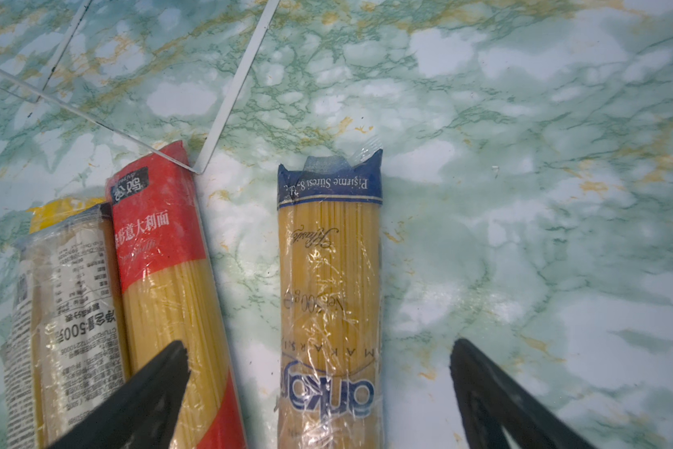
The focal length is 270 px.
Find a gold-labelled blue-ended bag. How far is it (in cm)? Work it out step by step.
Location: (330, 283)
Endpoints: (281, 299), (379, 299)
Size in the image = 379 - 281 = 98 px
Real size ≈ 6.0 cm
Depth = focal length * real size / size in the image = 270 * 6.0 / 98 = 16.5 cm
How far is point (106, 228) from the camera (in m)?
0.213
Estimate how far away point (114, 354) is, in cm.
17.9
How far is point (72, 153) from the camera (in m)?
0.300
